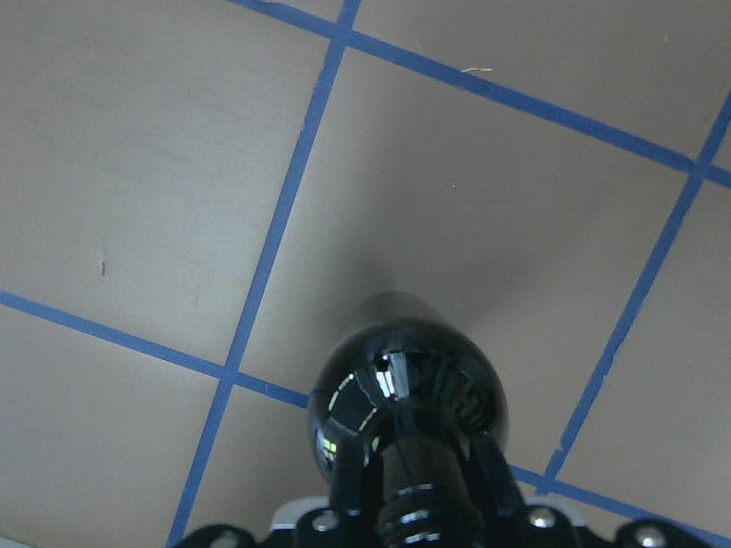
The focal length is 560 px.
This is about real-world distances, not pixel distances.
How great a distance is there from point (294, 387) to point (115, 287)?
141mm

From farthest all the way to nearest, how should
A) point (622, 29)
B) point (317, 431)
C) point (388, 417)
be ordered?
point (622, 29) > point (317, 431) > point (388, 417)

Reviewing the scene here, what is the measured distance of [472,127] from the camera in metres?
0.351

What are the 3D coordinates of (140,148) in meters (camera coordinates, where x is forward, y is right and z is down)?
(0.363, -0.146, -0.081)

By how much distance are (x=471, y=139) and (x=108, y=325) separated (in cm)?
27.6

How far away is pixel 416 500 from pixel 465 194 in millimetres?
263

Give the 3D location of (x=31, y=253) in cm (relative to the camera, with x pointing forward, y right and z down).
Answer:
(38.2, -22.6, -1.4)

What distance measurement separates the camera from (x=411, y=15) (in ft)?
1.110

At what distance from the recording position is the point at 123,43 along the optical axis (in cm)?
34.9

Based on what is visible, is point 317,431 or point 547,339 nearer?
point 317,431

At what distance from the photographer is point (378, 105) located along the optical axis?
0.351 metres

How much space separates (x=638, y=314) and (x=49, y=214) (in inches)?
15.74

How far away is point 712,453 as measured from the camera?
39.2 centimetres

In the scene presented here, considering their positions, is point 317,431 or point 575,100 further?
point 575,100

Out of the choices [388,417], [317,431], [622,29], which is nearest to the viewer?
[388,417]

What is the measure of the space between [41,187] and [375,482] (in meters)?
0.334

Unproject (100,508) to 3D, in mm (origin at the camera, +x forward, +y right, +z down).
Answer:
(423, -200, 177)

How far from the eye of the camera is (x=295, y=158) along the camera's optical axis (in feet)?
1.182

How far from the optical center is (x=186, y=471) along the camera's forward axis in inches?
16.27

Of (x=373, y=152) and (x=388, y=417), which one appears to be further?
(x=373, y=152)

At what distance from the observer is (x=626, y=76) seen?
340 mm

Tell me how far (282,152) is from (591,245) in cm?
21.0

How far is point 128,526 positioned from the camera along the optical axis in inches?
16.75
